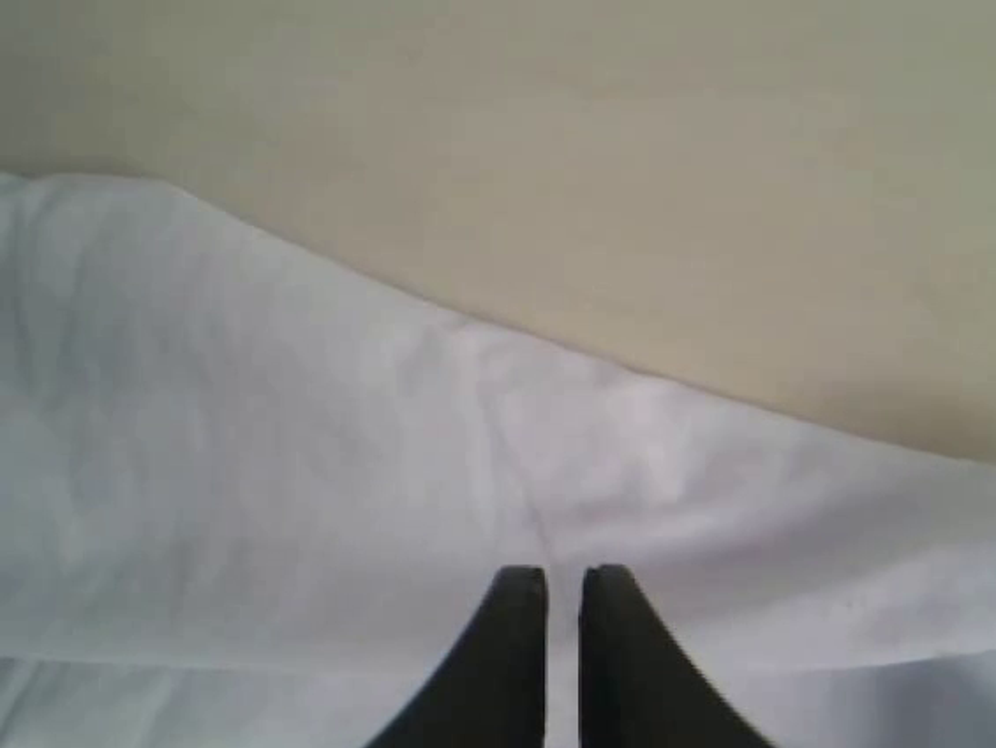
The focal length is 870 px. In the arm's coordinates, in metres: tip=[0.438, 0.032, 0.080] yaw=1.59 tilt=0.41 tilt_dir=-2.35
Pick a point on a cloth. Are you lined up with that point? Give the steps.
Cloth: pixel (275, 466)
Where the gripper would land: (670, 494)
Gap right in the image ≈ -0.113 m
Gap up in the image ≈ 0.000 m
Image right, in the arm's axes = (cos(yaw), sin(yaw)) = (cos(1.59), sin(1.59)) = (-0.019, 1.000)
Image up, in the arm's axes = (-sin(yaw), cos(yaw)) = (-1.000, -0.019)
Move = gap right · image right + gap up · image up = -0.113 · (-0.019, 1.000) + 0.000 · (-1.000, -0.019) = (0.002, -0.113) m
New position = tip + move = (0.438, 0.032) + (0.002, -0.113) = (0.440, -0.081) m
Distance to move = √(0.002² + (-0.113)²) = 0.113 m
Lined up (within 0.02 m)? 0.113 ≥ 0.02, so no
